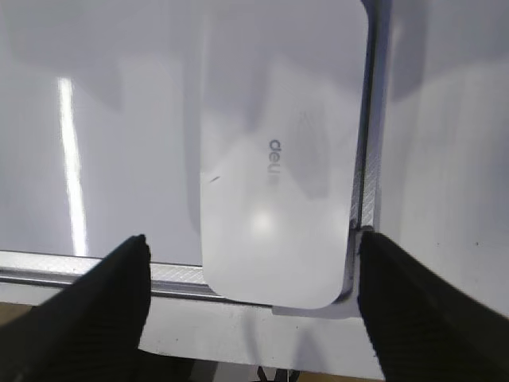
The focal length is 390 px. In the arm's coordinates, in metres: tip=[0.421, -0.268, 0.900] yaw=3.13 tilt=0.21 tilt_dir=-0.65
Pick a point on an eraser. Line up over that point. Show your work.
Eraser: at (278, 152)
Where the gripper would land: (267, 208)
Gap right in the image ~ 0.004 m
Gap up in the image ~ 0.024 m
Image right, in the arm's axes = (cos(yaw), sin(yaw)) = (cos(3.13), sin(3.13)) = (-1.000, 0.012)
Image up, in the arm's axes = (-sin(yaw), cos(yaw)) = (-0.012, -1.000)
Move = gap right * image right + gap up * image up = 0.004 * (-1.000, 0.012) + 0.024 * (-0.012, -1.000) = (-0.004, -0.024) m
Target = tip + move = (0.421, -0.268) + (-0.004, -0.024) = (0.417, -0.292) m
Distance to move = sqrt((-0.004)**2 + (-0.024)**2) = 0.024 m
Already lined up (within 0.02 m)? 0.024 >= 0.02, so no
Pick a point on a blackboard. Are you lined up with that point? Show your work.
Blackboard: at (104, 119)
Where the gripper would land: (267, 208)
Gap right in the image ~ -0.089 m
Gap up in the image ~ 0.028 m
Image right, in the arm's axes = (cos(yaw), sin(yaw)) = (cos(3.13), sin(3.13)) = (-1.000, 0.012)
Image up, in the arm's axes = (-sin(yaw), cos(yaw)) = (-0.012, -1.000)
Move = gap right * image right + gap up * image up = -0.089 * (-1.000, 0.012) + 0.028 * (-0.012, -1.000) = (0.089, -0.029) m
Target = tip + move = (0.421, -0.268) + (0.089, -0.029) = (0.510, -0.297) m
Distance to move = sqrt(0.089**2 + (-0.029)**2) = 0.094 m
Lined up (within 0.02 m)? 0.094 >= 0.02, so no
